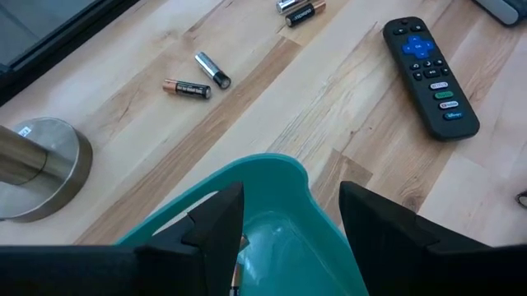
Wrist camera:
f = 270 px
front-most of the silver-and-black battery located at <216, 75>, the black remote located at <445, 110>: black remote
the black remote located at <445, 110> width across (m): 0.04
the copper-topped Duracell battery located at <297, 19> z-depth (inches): 12
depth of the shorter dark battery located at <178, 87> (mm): 269
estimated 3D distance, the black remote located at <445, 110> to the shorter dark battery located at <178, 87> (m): 0.25
